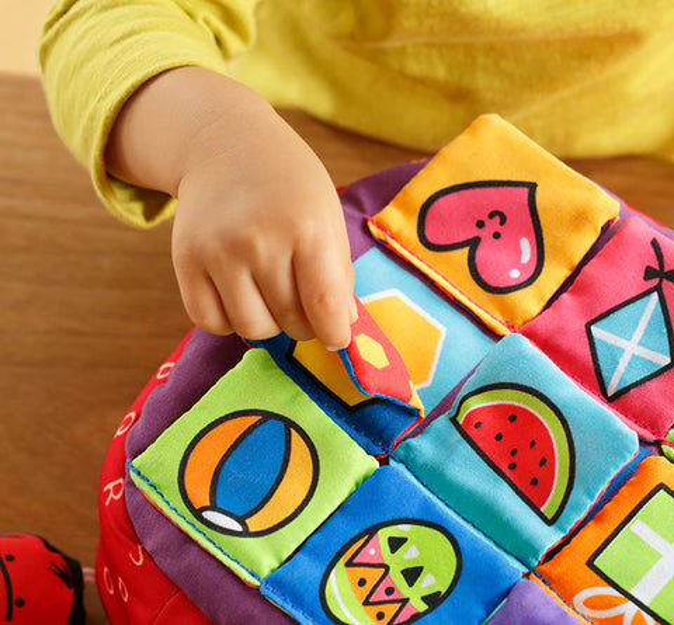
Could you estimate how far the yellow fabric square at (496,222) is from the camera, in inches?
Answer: 16.0
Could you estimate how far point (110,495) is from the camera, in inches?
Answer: 15.3
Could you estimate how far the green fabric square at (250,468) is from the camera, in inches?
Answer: 14.3
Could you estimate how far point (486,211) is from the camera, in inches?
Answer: 16.1
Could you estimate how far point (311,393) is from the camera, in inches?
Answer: 15.0
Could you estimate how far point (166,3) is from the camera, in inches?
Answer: 17.5
